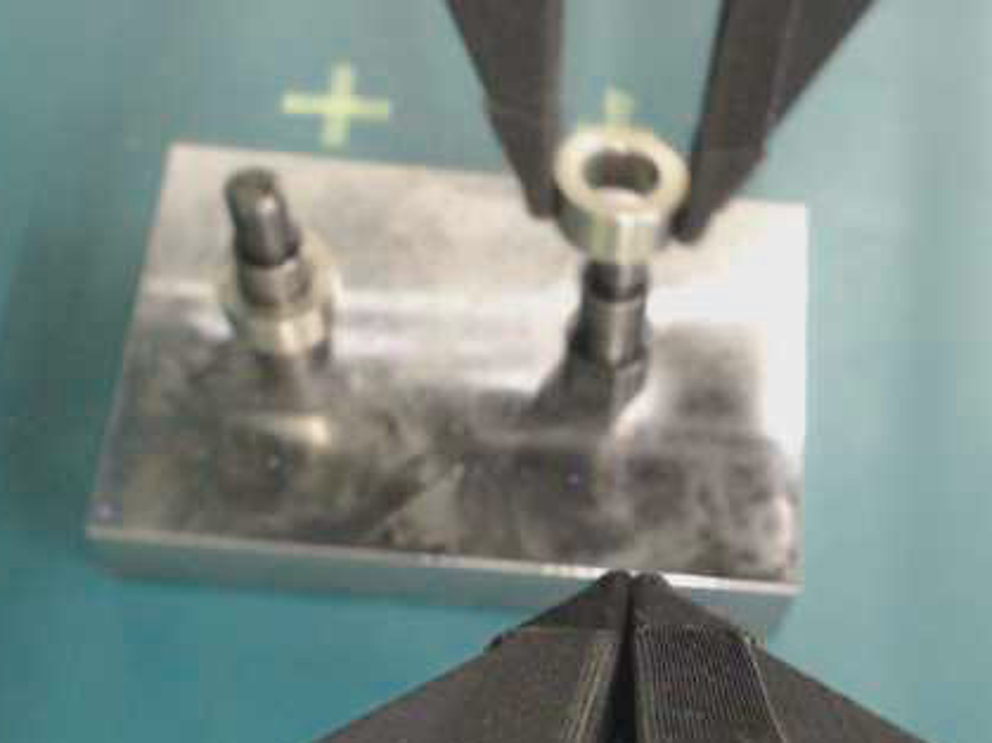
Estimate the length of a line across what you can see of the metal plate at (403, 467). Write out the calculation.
True span ~ 14.9 cm
Edge pixels: (127, 356), (804, 416)
Apparent span = sqrt((804 - 127)**2 + (416 - 356)**2) = 680 px
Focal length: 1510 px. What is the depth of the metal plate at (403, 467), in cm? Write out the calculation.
Distance from the camera = focal length * true span / apparent span = 1510 * 14.9 / 680 = 33.1 cm
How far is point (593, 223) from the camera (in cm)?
25.4
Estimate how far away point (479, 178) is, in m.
0.355
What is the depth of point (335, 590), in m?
0.334
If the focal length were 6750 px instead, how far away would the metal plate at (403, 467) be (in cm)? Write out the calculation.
Distance from the camera = focal length * true span / apparent span = 6750 * 14.9 / 680 = 147.9 cm
